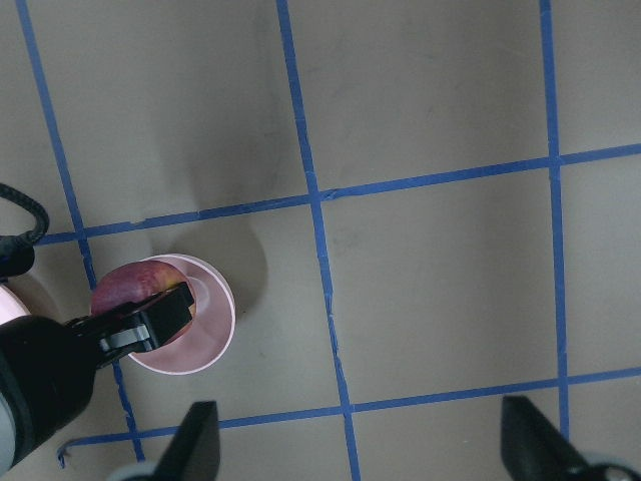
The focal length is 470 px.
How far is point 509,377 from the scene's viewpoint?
1.655 ft

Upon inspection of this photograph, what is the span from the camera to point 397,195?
0.463 meters

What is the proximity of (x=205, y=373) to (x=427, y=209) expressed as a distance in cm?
29.7

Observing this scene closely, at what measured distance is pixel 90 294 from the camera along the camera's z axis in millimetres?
496

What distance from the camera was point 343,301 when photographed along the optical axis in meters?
0.489

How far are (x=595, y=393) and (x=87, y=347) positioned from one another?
0.506m

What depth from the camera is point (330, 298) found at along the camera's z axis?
0.489 m

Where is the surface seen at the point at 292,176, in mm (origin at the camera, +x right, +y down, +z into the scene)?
(-29, -65, 462)

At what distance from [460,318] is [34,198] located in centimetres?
45.6

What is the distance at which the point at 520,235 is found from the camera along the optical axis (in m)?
0.469

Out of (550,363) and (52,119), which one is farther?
(550,363)

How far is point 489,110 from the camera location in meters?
0.444

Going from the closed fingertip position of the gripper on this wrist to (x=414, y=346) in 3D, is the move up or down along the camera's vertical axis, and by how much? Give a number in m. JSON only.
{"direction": "down", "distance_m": 0.054}

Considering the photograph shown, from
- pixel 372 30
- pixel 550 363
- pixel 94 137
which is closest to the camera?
pixel 372 30

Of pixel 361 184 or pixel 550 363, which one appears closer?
pixel 361 184

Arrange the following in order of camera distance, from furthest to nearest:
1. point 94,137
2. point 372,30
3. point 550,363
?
point 550,363
point 94,137
point 372,30

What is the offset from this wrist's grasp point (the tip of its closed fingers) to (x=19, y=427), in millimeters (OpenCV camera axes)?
(-174, 42, 87)

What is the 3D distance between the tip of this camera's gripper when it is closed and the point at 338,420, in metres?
0.388

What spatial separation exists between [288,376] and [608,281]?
13.78 inches

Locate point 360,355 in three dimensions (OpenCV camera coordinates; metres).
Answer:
(0.041, 0.122, 0.503)

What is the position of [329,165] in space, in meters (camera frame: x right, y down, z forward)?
(0.007, -0.075, 0.459)

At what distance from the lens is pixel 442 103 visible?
44.3cm

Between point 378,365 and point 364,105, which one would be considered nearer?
point 364,105

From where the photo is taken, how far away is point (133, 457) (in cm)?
54.0

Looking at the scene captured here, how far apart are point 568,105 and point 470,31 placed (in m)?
0.118

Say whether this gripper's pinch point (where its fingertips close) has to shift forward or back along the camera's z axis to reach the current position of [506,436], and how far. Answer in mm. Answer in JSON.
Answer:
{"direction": "back", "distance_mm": 19}

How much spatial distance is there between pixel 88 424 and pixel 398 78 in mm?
505
